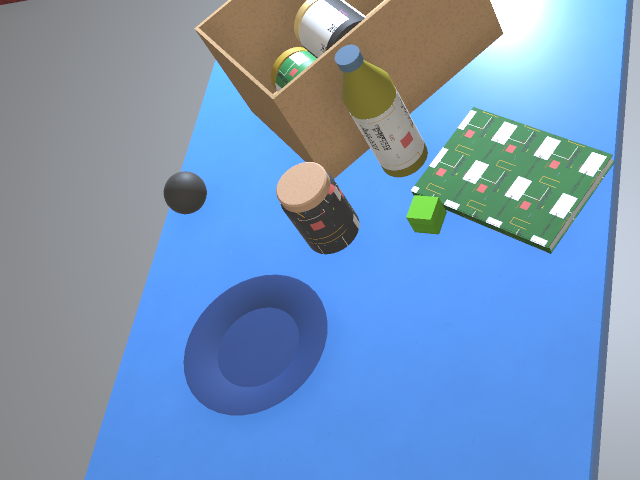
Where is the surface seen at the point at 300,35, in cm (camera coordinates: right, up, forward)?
(-2.5, 26.5, 149.8)

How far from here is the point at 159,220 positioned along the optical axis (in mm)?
2723

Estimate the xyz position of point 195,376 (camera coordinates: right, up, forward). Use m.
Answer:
(-0.147, -0.162, 1.368)

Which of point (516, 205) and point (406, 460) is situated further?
point (516, 205)

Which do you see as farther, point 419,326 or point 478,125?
point 478,125

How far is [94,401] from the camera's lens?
249.4cm

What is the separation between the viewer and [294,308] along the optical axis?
1372 mm

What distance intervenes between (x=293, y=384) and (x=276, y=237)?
0.741ft

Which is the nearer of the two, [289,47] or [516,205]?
[516,205]

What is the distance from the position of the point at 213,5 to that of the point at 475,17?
1748 millimetres

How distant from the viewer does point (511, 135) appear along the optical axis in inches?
54.31

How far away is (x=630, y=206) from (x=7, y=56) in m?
1.930

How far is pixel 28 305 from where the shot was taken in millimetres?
2739

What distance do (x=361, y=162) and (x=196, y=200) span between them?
0.221 meters

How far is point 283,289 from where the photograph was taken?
4.560ft

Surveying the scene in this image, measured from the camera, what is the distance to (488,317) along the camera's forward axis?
1.269 m

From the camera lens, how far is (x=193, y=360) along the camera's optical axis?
1.383 meters
